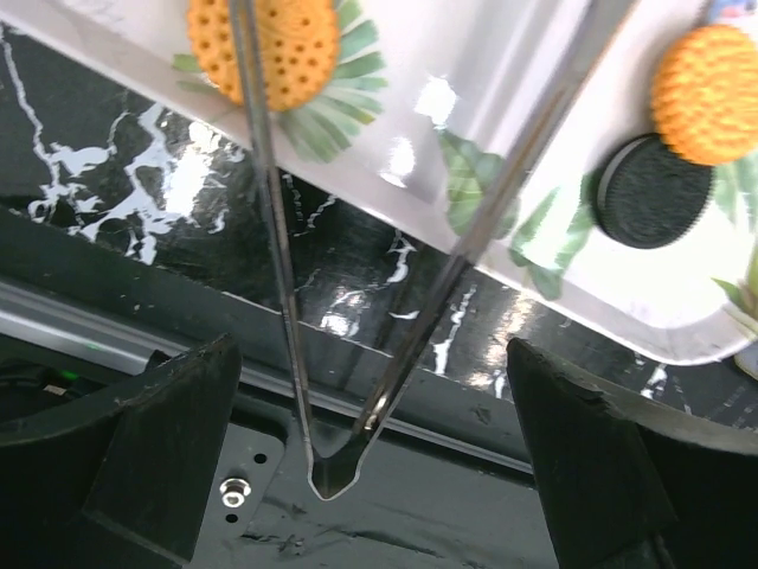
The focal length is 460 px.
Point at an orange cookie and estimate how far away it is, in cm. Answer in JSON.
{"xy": [706, 77], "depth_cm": 15.9}
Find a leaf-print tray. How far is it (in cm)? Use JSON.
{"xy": [411, 127], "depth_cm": 17.2}
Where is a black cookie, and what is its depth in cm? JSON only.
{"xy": [654, 192], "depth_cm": 18.0}
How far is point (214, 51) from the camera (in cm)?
14.7
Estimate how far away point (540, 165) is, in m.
0.183
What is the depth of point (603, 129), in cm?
18.1
